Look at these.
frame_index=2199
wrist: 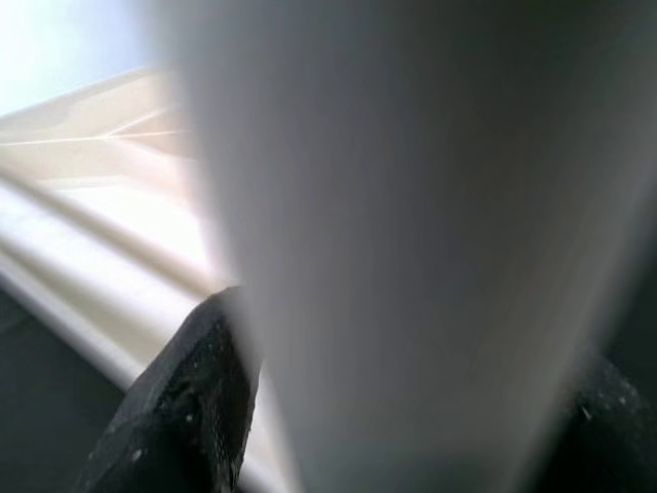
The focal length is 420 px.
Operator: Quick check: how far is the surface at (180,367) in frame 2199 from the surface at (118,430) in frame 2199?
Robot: about 1.2 centimetres
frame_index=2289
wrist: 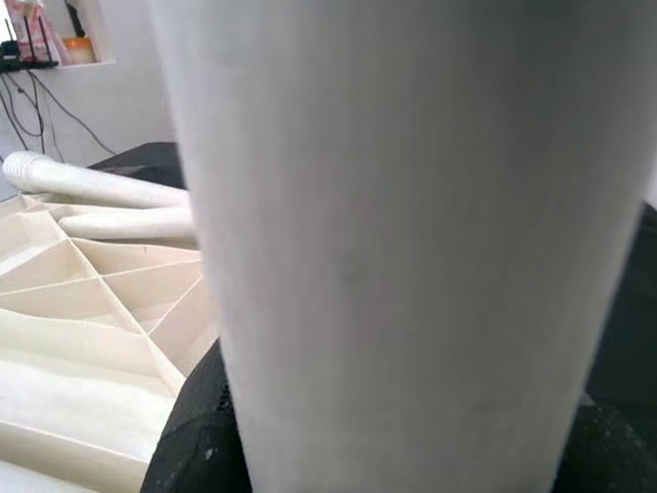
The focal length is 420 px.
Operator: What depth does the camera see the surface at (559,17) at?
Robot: about 3.9 centimetres
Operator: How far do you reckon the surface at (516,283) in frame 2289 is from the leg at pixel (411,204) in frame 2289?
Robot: about 1.7 centimetres
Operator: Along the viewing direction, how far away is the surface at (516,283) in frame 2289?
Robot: about 5.1 centimetres
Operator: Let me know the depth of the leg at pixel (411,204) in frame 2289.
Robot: about 4.6 centimetres
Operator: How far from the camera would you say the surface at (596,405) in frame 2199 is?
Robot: about 6.3 centimetres
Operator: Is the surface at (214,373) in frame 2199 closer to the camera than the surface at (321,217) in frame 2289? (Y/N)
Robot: N
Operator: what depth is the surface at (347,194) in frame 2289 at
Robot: about 4.7 centimetres
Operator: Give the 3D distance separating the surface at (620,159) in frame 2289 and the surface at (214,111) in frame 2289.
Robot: about 4.8 centimetres
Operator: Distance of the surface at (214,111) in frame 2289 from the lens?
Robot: about 4.8 centimetres
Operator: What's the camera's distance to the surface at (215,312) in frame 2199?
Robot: about 7.4 centimetres
